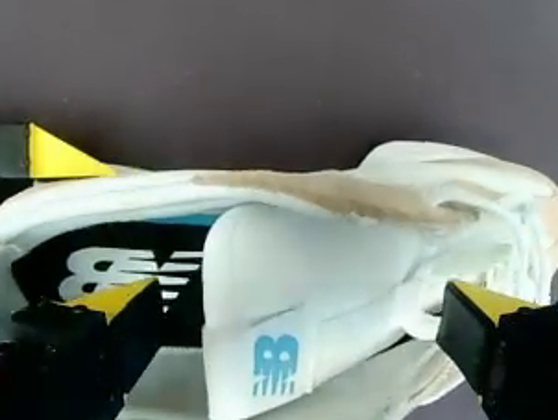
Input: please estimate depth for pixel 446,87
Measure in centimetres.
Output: Approximately 20.7 cm.
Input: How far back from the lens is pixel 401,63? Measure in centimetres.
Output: Approximately 19.9 cm.
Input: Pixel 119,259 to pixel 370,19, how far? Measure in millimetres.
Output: Approximately 174 mm.
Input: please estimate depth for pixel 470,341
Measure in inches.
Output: Approximately 3.5 in.
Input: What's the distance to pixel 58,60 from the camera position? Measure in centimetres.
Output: Approximately 15.8 cm.
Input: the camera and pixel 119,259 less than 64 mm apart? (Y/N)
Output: N.
